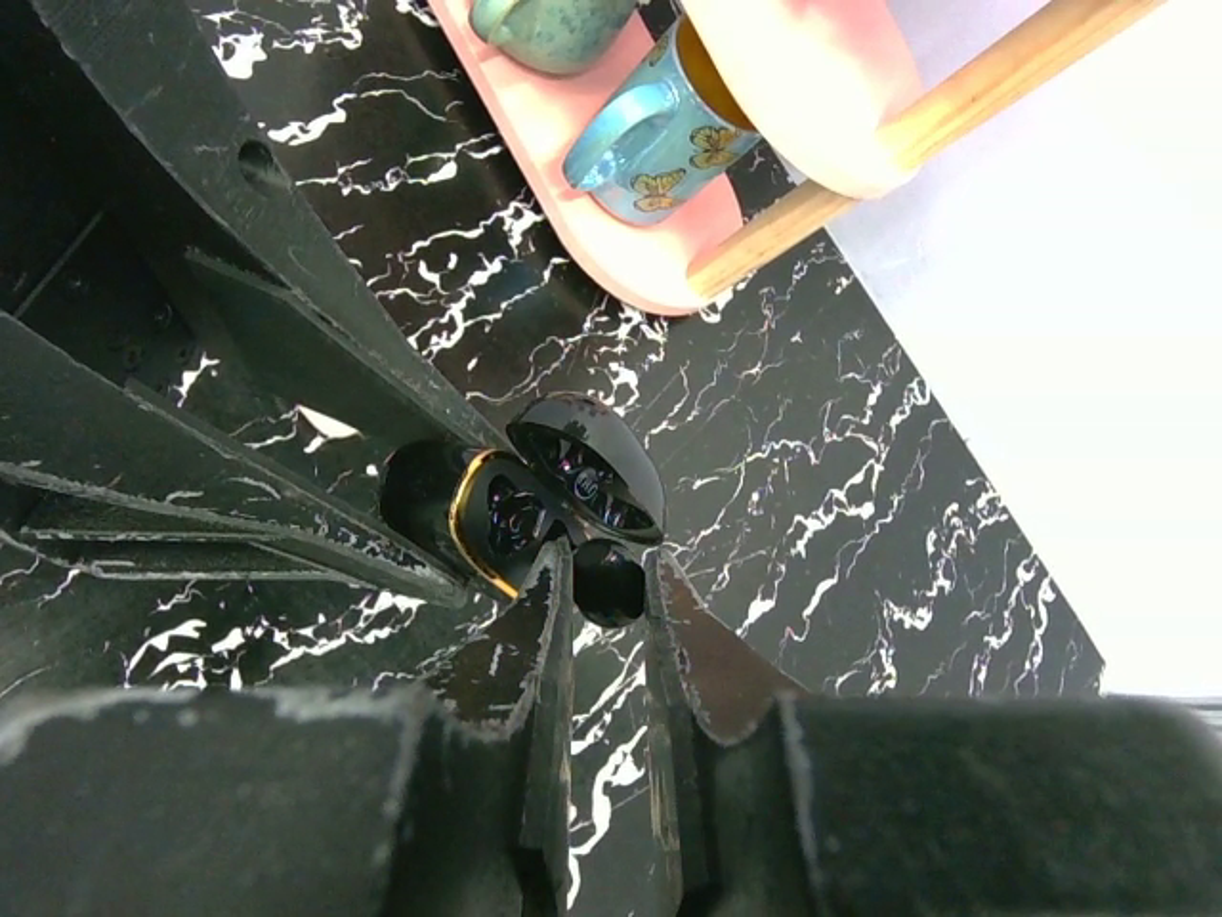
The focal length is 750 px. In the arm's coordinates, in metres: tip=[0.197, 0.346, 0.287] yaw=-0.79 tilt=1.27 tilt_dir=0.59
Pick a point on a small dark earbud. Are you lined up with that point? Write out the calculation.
Small dark earbud: at (608, 581)
Spot straight below the gripper: (609, 564)
Error right in the picture ≈ -0.004 m
Error up in the picture ≈ -0.005 m
Picture right, in the arm's axes = (cos(yaw), sin(yaw)) = (cos(-0.79), sin(-0.79)) = (0.704, -0.710)
Picture up, in the arm's axes = (-sin(yaw), cos(yaw)) = (0.710, 0.704)
Move = error right × picture right + error up × picture up = -0.004 × (0.704, -0.710) + (-0.005) × (0.710, 0.704) = (-0.006, -0.001) m
New position = tip + move = (0.197, 0.346) + (-0.006, -0.001) = (0.191, 0.345) m
Length of the move = √((-0.006)² + (-0.001)²) = 0.006 m
Lined up (within 0.02 m)? 0.006 < 0.02, so yes
